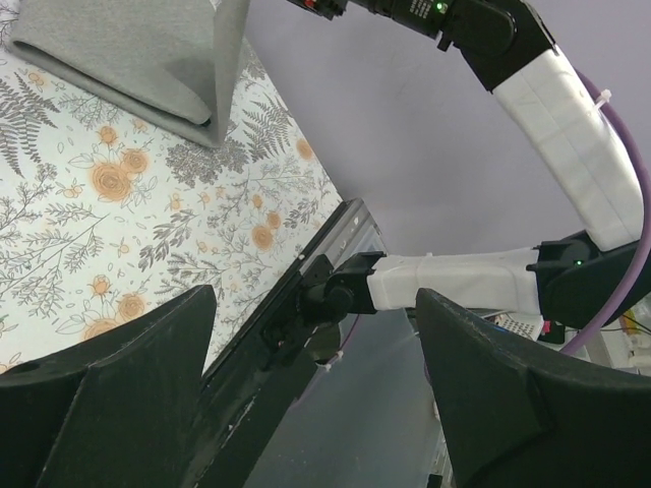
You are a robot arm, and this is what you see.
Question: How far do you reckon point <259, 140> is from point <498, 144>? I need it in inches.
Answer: Close to 15.1 inches.

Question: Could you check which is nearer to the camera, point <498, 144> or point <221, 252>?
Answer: Point <221, 252> is closer to the camera.

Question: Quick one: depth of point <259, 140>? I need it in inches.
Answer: Its depth is about 25.2 inches.

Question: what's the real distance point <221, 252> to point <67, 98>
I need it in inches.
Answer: Around 9.6 inches.

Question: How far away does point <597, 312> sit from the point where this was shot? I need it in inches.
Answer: 14.2 inches.

